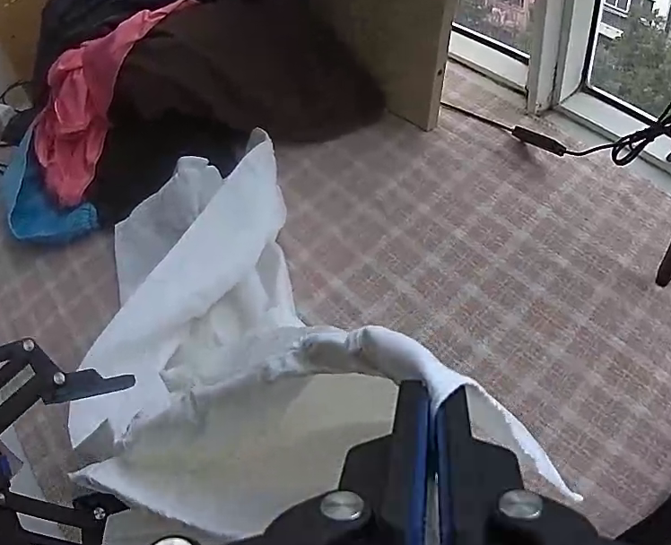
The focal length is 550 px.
When point (365,487) and point (640,185) are compared by distance to the camera, the closer is point (365,487).
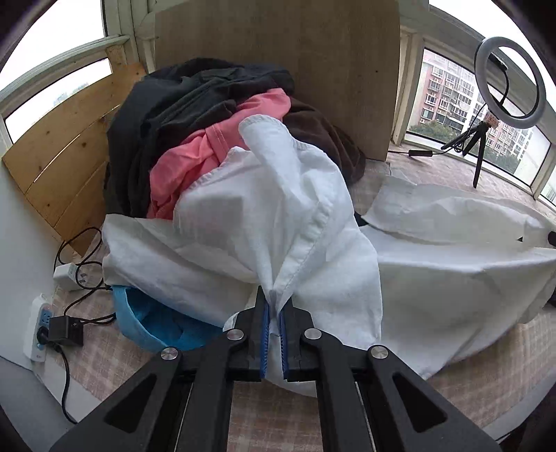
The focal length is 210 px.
When point (127,163) and point (100,200) are compared by distance to the camera, the closer is point (127,163).
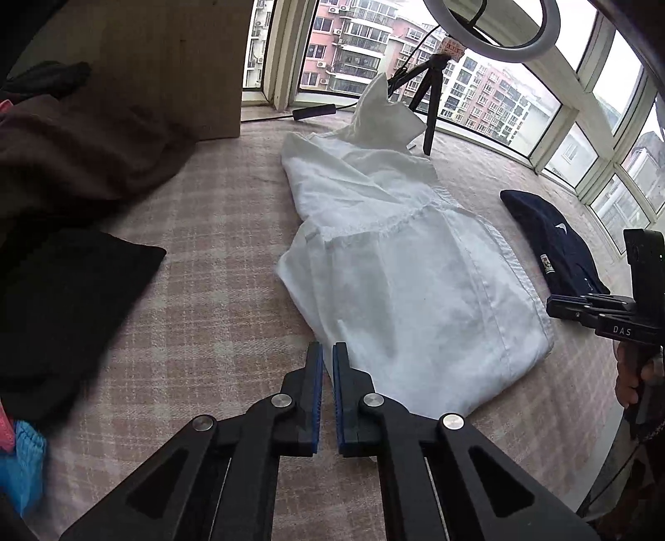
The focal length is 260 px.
When point (128,208) and point (218,397) are compared by distance to the camera, the closer is point (218,397).
